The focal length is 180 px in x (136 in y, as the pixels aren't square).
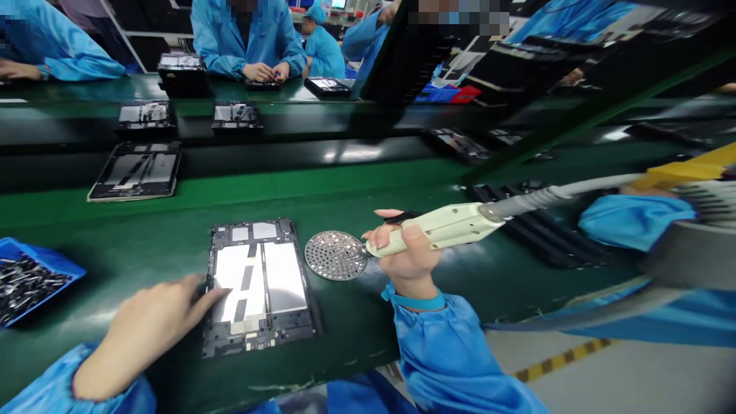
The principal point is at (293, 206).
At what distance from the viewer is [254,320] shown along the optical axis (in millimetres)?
254

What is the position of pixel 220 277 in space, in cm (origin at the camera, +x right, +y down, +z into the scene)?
(-11.7, 15.2, 29.3)

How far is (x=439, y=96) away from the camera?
0.879 m

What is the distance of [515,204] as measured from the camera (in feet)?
0.411

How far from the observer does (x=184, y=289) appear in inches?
8.24

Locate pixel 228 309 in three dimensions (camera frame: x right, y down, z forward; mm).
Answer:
(-94, 199, 265)

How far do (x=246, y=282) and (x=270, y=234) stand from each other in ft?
0.365

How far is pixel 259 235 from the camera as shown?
340mm

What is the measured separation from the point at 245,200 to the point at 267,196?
5.4 cm

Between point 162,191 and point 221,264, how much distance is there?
10.28 inches

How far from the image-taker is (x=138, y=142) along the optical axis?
1.631 ft

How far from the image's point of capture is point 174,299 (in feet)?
0.636

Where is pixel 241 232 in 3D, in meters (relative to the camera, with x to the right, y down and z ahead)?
(-0.098, 0.062, 0.343)

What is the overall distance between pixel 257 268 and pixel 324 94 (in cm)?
100.5

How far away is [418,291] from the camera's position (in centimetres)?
21.6

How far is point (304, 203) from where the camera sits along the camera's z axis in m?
0.422
